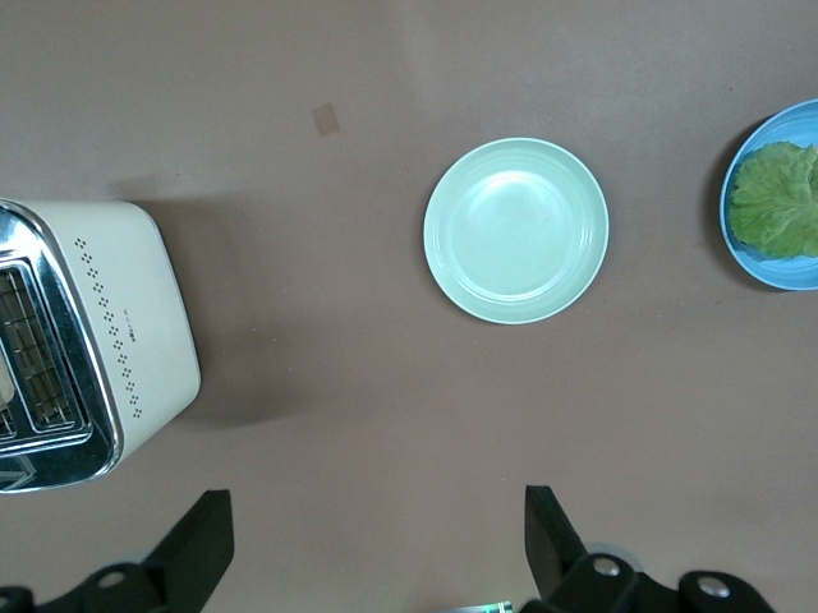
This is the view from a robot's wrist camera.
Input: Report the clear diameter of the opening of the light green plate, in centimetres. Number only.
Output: 18.4
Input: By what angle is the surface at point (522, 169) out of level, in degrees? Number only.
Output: 10
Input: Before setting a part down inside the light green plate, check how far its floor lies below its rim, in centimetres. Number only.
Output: 1.2
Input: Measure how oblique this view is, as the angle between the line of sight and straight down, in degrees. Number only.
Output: 11
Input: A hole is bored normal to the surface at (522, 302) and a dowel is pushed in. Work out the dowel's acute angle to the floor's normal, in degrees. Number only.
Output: 13
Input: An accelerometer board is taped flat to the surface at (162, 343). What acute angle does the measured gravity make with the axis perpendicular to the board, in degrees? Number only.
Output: 90
